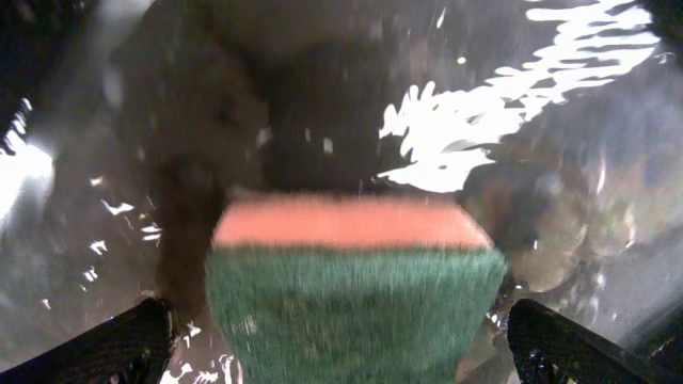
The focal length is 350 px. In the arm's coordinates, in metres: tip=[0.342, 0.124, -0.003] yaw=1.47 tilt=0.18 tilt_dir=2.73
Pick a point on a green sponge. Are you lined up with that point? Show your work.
Green sponge: at (333, 316)
Spot straight below the gripper: (338, 315)
Gap right in the image ≈ -0.002 m
Gap up in the image ≈ 0.013 m
Image right, in the arm's axes = (cos(yaw), sin(yaw)) = (cos(1.47), sin(1.47)) = (0.101, 0.995)
Image up, in the arm's axes = (-sin(yaw), cos(yaw)) = (-0.995, 0.101)
Move = gap right · image right + gap up · image up = -0.002 · (0.101, 0.995) + 0.013 · (-0.995, 0.101) = (-0.013, -0.001) m
New position = tip + move = (0.342, 0.124) + (-0.013, -0.001) = (0.329, 0.123) m
Distance to move = √((-0.013)² + (-0.001)²) = 0.013 m
Lined up (within 0.02 m)? 0.013 < 0.02, so yes
